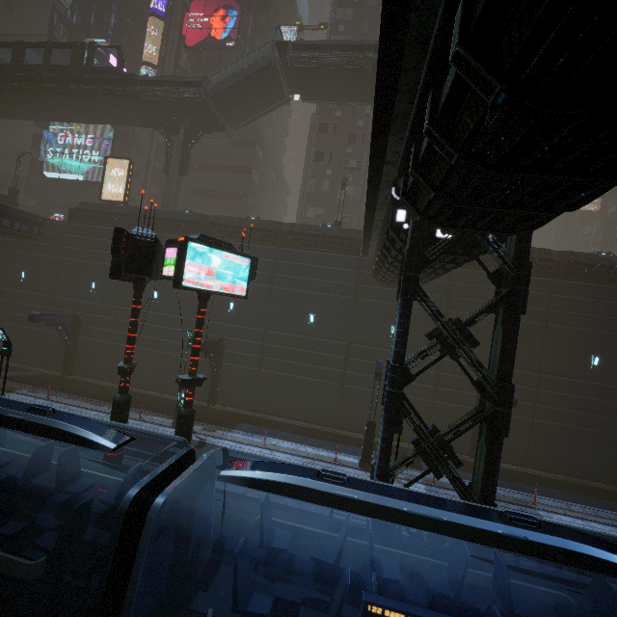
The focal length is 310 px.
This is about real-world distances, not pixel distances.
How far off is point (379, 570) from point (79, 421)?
5922mm

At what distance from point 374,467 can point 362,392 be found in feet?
41.1

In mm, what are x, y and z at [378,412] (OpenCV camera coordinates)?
(4737, 7023, 20906)

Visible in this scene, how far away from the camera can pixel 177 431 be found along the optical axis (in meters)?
9.97

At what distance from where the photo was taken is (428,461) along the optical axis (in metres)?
7.76

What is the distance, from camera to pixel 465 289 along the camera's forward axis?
20094 millimetres

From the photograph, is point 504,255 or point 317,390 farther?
point 317,390

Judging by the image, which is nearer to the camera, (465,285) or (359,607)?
(359,607)

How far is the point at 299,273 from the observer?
2181 cm

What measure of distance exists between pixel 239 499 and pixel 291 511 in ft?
6.87

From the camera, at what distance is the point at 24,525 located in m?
5.09

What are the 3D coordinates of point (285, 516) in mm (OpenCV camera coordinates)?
(-850, 7792, 11570)

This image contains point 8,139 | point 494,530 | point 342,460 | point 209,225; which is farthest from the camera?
point 8,139

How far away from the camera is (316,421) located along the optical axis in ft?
70.6

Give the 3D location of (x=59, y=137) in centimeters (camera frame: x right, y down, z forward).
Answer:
(-3032, -2082, 3753)

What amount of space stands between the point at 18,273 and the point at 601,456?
145 ft

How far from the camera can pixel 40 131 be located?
43.7 metres

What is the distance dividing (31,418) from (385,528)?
26.8ft

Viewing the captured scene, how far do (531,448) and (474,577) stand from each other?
59.6ft

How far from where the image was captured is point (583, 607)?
5020 mm

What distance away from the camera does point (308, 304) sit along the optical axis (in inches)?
861

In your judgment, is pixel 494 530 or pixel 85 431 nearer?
pixel 494 530

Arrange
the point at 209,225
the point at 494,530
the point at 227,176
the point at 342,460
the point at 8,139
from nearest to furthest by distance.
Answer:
the point at 494,530 → the point at 342,460 → the point at 209,225 → the point at 227,176 → the point at 8,139
